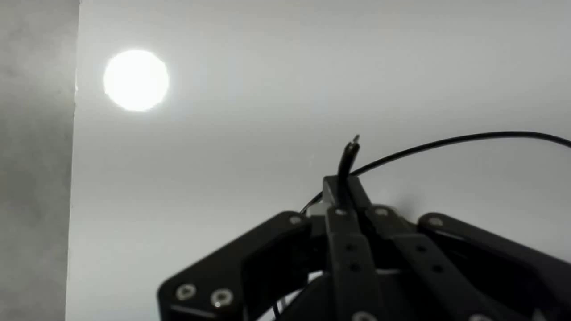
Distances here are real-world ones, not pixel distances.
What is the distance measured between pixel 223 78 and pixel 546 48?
0.269 m

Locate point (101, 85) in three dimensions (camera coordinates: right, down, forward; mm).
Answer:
(-157, -66, 280)

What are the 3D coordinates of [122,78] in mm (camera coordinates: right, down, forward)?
(-140, -72, 279)

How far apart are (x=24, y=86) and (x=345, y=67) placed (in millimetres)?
285

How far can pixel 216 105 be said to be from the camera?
27.7 cm

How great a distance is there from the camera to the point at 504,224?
26.9cm

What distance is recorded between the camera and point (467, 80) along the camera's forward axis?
27.3 cm

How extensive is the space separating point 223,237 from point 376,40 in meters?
0.209

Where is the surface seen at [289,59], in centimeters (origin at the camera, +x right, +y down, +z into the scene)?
(0.3, -8.7, 27.7)

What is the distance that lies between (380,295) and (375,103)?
220 mm

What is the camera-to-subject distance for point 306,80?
0.906 feet

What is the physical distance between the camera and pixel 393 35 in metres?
0.275

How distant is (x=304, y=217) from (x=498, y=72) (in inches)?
9.69

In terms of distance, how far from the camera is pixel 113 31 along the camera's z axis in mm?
281

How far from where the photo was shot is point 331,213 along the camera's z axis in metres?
0.127

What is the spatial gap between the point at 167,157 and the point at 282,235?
19.6 cm

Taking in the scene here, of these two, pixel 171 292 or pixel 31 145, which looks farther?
pixel 31 145

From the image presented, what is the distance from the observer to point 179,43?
279 millimetres

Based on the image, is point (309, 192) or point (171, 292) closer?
point (171, 292)

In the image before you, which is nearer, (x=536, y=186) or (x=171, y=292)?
(x=171, y=292)

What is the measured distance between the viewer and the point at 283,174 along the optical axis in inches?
10.75
